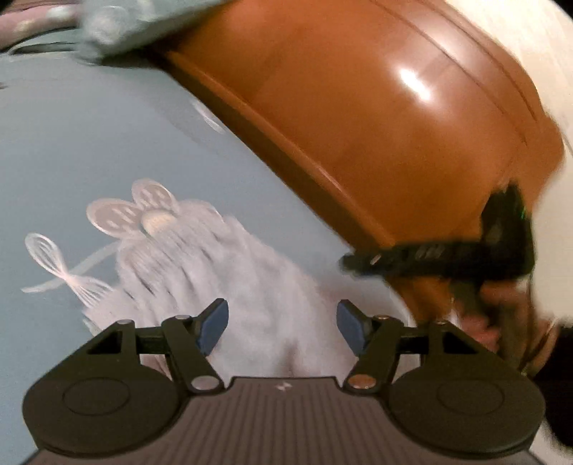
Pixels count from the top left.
Prompt: Checking: how far is pixel (256, 135) from pixel (368, 104)? Answer in centimetres. Answer in a sentence.
Response: The vector from pixel (256, 135) to pixel (368, 104) has a length of 24.4 cm.

Prompt: Please report the distance between the lens and pixel (218, 131). Answer in centimetres. Answer in a sentence.
Response: The camera's distance to pixel (218, 131) comes out to 50.3 cm.

Prompt: Please tell me the depth of pixel (277, 54) as seen from the camera. Answer in centimetres. Answer in a sentence.
Response: Pixel (277, 54) has a depth from the camera of 47.8 cm.

Prompt: which one closer to camera, pixel (215, 52) or pixel (86, 122)? Answer in a sentence.
Response: Looking at pixel (215, 52) and pixel (86, 122), the camera sits closer to pixel (86, 122).

Prompt: how far apart pixel (223, 315) and pixel (215, 52)
Answer in centimetres. Answer in a sentence.
Response: The actual distance between pixel (223, 315) and pixel (215, 52) is close to 65.9 cm.

Prompt: Between pixel (368, 104) and pixel (223, 315), what's closest to the camera? Answer in a sentence.
Response: When pixel (368, 104) and pixel (223, 315) are compared by distance to the camera, the closer is pixel (223, 315).

Prompt: what is distance of pixel (256, 135) to the camera
Answer in centimetres. Answer in a sentence.
Response: The camera's distance to pixel (256, 135) comes out to 54.3 cm.

Prompt: I want to know how far pixel (86, 122) is from pixel (218, 131). Answer in centimetres. Answer in a sentence.
Response: Between pixel (86, 122) and pixel (218, 131), the distance is 27.4 cm.

